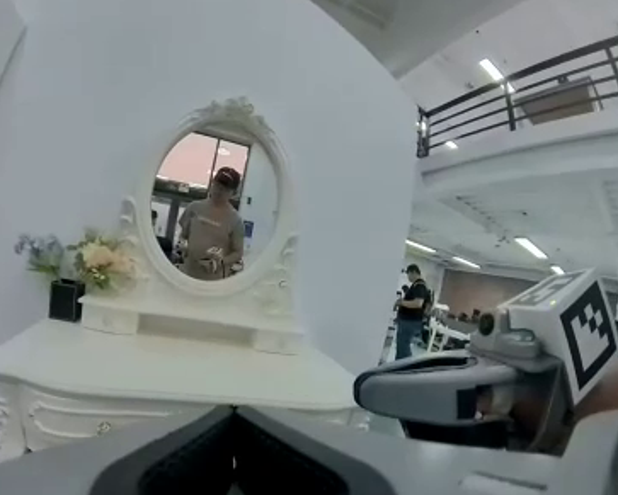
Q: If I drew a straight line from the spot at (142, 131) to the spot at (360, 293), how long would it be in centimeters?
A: 109.0 cm.
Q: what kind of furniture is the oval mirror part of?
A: it's part of a white, ornate vanity or dressing table.
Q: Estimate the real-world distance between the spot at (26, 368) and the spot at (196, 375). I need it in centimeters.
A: 38.8 cm.
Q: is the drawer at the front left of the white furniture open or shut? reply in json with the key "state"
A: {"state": "shut"}
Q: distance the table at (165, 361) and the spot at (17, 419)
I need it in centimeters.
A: 39.0 cm.
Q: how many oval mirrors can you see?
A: there is one oval mirror.
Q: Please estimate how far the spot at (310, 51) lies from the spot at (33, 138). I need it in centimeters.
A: 119.4 cm.
